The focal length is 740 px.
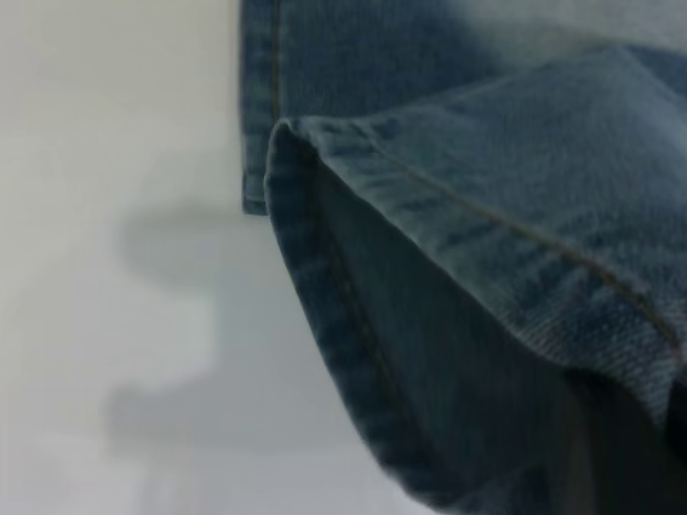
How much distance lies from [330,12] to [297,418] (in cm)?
15.9

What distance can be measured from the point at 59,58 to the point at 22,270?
0.266 ft

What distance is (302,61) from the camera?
0.289 meters

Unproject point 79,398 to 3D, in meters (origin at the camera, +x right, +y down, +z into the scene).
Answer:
(-0.098, 0.052, 0.276)

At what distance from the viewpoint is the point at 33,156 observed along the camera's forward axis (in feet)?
0.912

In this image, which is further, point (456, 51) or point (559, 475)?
point (456, 51)

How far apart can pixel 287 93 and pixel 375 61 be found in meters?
0.036

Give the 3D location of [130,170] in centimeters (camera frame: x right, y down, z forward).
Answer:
(-8.1, -3.3, 28.3)

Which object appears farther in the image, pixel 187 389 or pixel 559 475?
pixel 187 389

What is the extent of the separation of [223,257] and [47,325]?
0.069 meters

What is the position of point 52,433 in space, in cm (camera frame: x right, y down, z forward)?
(-10.7, 6.5, 27.4)

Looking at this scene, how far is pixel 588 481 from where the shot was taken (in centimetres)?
9.4

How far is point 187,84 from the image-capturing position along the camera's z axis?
288 mm

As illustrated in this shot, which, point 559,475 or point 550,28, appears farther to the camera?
point 550,28

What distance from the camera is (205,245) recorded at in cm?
28.6

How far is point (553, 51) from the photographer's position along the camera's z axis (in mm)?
294

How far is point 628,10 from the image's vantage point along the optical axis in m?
0.301

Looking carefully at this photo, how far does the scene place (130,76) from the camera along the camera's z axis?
0.285 metres

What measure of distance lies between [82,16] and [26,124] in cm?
4.6

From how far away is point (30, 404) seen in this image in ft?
0.896

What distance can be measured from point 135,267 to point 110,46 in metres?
0.085
